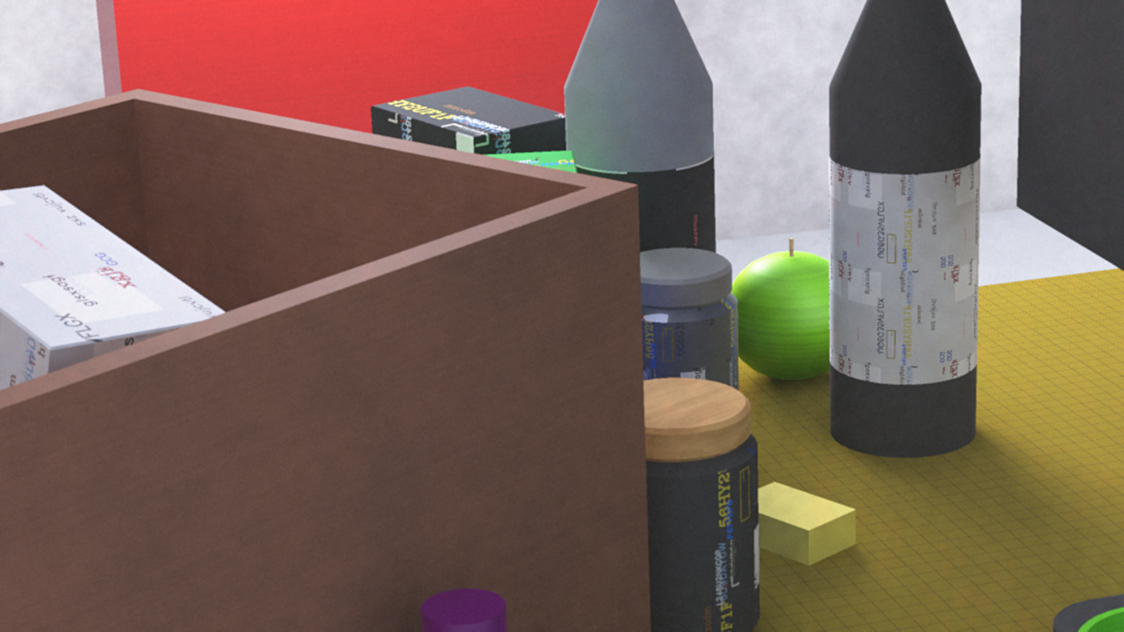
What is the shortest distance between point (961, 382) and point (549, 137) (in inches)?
9.87

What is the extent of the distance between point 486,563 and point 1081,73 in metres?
0.40

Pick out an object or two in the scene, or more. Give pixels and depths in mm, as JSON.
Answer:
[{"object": "block", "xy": [803, 524], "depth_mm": 1149}]

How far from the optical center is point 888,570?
1139mm

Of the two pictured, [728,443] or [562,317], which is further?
[728,443]

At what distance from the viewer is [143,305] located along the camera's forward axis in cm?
83.9

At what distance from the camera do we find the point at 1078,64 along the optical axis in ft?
3.78

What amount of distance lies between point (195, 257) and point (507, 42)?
1458 millimetres

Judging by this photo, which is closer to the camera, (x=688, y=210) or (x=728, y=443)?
(x=728, y=443)

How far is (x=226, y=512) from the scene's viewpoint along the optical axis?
0.82 meters

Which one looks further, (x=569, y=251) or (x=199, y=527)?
(x=569, y=251)

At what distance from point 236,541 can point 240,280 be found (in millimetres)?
300

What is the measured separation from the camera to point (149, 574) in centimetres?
80.5

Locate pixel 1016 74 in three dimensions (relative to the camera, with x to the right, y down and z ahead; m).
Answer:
(0.712, -0.379, 3.889)

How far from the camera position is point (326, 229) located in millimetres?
1067

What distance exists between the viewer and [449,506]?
91.0 cm

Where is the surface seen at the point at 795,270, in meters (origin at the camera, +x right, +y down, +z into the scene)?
(0.127, -0.025, 1.356)

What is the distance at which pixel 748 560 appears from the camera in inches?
41.73
